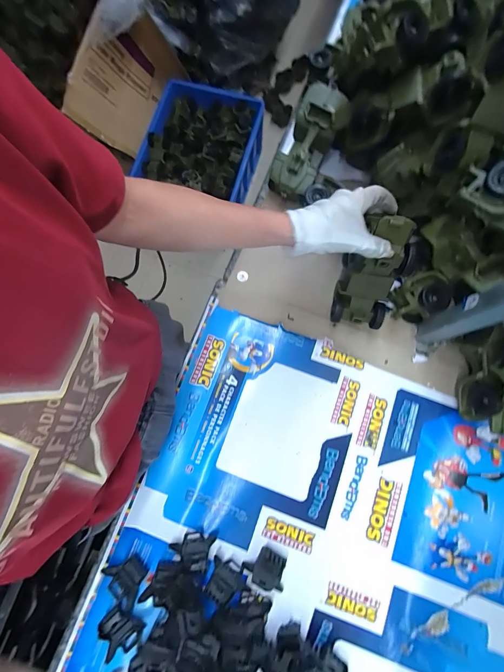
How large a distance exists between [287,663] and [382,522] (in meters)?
0.22

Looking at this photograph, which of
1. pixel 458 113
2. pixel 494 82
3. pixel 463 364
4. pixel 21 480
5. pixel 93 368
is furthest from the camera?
pixel 463 364

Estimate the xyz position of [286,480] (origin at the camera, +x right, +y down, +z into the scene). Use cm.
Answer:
(5.6, 23.0, 49.6)

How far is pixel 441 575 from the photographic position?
466 mm

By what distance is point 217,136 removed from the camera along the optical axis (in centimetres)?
122.7

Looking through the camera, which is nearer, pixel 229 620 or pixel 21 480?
pixel 21 480

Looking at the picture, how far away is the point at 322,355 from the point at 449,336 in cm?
19.4

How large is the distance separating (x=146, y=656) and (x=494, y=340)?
0.66 m

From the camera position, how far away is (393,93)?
461mm

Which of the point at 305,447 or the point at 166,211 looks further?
the point at 305,447

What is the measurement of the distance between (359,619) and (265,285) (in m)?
0.54

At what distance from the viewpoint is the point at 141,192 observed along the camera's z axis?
13.38 inches

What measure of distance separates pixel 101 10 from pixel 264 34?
605 millimetres

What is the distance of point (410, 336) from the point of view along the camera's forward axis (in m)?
0.55

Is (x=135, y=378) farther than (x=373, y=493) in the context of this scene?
No

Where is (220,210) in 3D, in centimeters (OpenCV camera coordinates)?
(-3.7, -14.7, 36.6)

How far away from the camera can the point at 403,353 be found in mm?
539

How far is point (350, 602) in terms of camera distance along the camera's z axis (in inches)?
18.12

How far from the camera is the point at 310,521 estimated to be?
0.48 meters

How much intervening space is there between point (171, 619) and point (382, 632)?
0.30 metres

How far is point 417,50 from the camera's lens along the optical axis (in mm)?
429

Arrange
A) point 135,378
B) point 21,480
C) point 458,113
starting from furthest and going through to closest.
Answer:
point 458,113 → point 135,378 → point 21,480

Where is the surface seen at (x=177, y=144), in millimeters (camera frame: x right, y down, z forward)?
(-297, -765, 1241)
